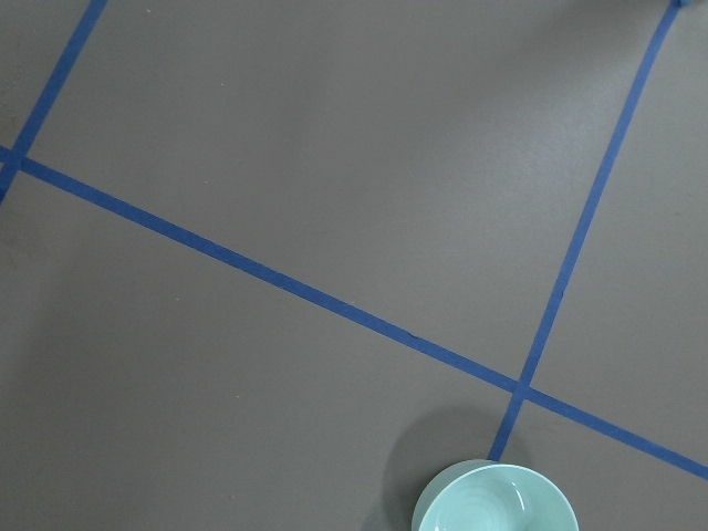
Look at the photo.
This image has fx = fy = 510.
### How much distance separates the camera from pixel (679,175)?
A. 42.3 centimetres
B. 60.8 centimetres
A

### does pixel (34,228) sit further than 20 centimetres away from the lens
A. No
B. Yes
B

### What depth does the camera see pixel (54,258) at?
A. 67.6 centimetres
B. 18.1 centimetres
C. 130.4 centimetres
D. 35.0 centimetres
D

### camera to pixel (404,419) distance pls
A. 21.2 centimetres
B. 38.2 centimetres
B

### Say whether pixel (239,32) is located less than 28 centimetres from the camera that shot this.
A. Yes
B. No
B

